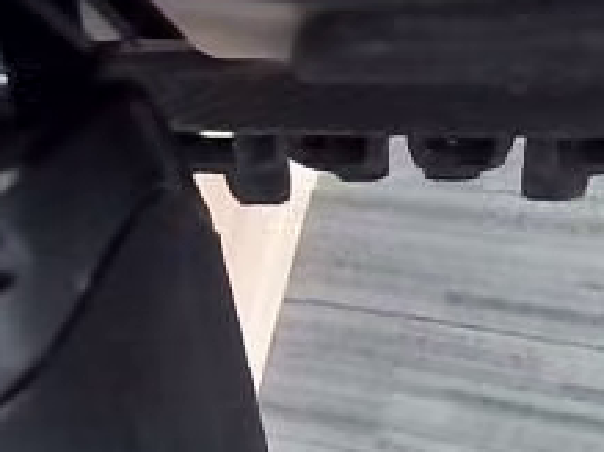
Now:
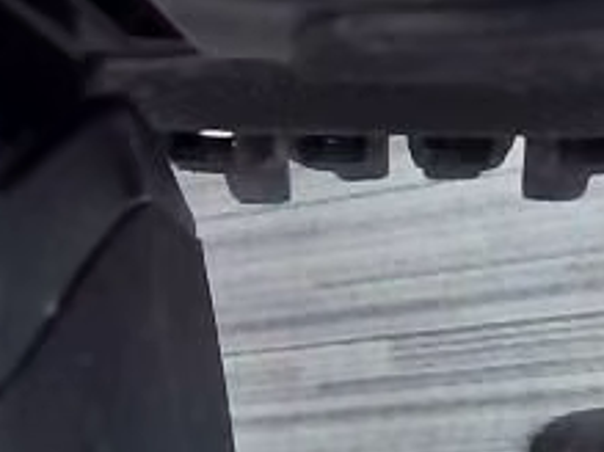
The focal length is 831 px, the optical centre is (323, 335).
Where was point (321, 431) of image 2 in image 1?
[552, 431]
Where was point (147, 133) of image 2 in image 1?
on the gripper
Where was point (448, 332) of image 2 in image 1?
out of view
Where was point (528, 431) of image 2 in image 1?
out of view
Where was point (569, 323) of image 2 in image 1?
out of view
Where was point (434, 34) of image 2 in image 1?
on the gripper
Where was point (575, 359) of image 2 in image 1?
out of view
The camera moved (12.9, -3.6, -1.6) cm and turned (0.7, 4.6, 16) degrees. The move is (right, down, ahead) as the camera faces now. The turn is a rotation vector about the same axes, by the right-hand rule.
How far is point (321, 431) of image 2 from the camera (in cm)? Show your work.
Same point in image 1: (552, 431)
Lens distortion: small
Without the rotation = (552, 431) rotated by (-0.7, -4.6, -16) degrees = (501, 383)
Parallax in x = 501 - 321 = 180 px
Pixels from centre = 501 - 323 = 178 px
Depth = (focal length * move right - pixels from centre * move ahead) / parallax = (831 * 12.9 - 178 * (-1.6)) / 180 = (10719.9 - (-284.8)) / 180 = 11004.7 / 180 = 61.1 cm
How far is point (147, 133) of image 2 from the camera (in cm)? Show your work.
Same point in image 1: it moves with the camera, so can't triangulate
Depth by eye ≈ 6.8 cm
